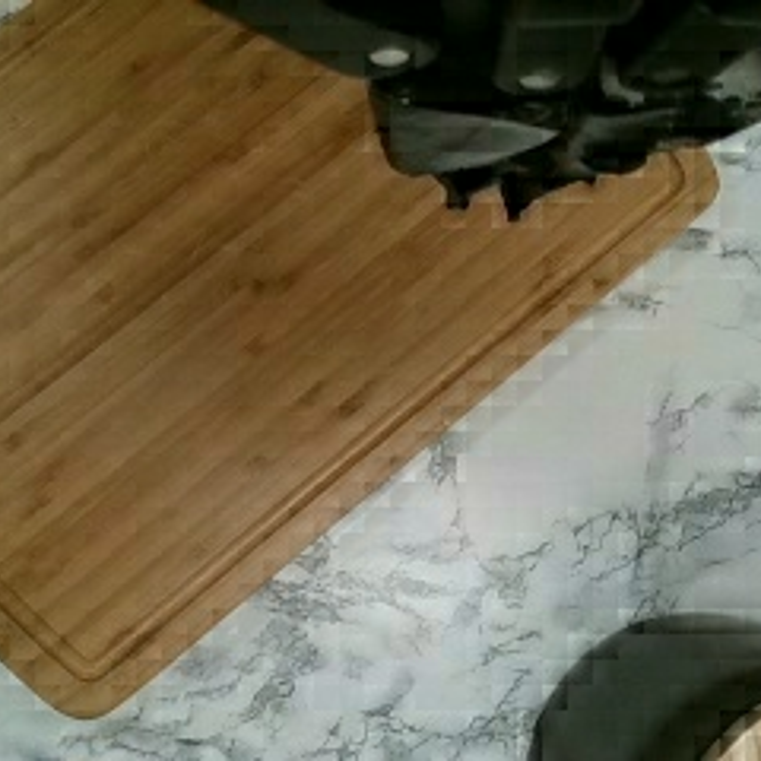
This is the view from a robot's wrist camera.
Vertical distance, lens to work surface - 47.0 cm
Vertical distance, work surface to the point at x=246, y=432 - 1.5 cm
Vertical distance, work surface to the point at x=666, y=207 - 1.7 cm
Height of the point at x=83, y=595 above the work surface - 1.6 cm
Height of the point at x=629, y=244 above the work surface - 1.6 cm
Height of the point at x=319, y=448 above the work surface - 1.6 cm
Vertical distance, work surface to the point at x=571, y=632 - 0.0 cm
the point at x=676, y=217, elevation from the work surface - 1.6 cm
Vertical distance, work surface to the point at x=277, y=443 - 1.6 cm
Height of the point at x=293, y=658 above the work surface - 0.0 cm
